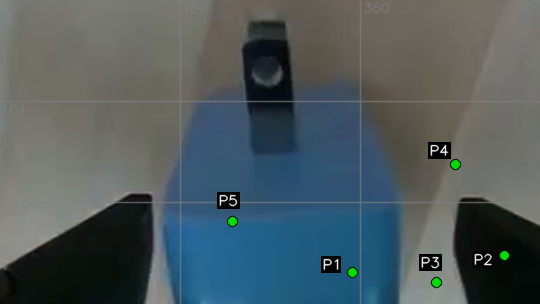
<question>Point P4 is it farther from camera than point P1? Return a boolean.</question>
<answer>True</answer>
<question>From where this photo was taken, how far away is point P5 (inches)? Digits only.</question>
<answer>2.9</answer>
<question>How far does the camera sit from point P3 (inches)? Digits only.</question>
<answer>5.0</answer>
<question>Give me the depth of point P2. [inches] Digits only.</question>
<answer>3.6</answer>
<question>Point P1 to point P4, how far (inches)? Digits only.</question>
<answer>2.0</answer>
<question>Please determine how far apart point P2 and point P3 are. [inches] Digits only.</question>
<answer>1.5</answer>
